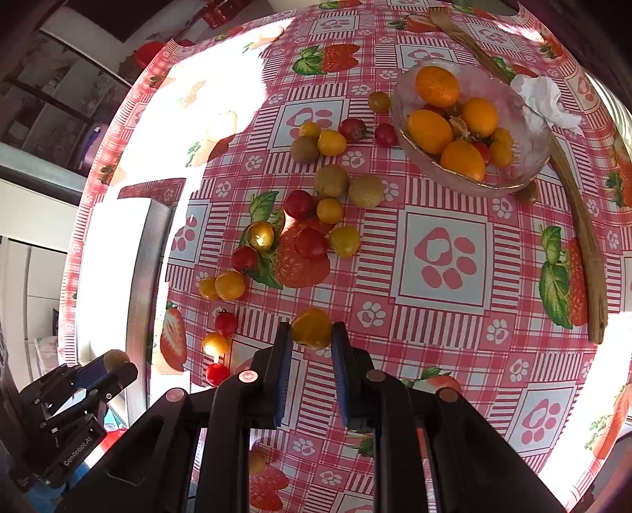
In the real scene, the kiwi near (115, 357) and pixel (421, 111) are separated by 311 mm, point to point.
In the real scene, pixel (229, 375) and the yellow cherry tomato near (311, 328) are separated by 117 mm, point to point.
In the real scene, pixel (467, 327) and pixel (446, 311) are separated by 21 mm, point to point.
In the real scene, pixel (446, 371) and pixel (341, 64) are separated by 326 mm, point to point.
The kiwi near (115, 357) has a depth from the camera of 145 mm.
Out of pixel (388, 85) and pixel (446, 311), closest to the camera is pixel (446, 311).
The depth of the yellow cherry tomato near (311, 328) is 122 mm.
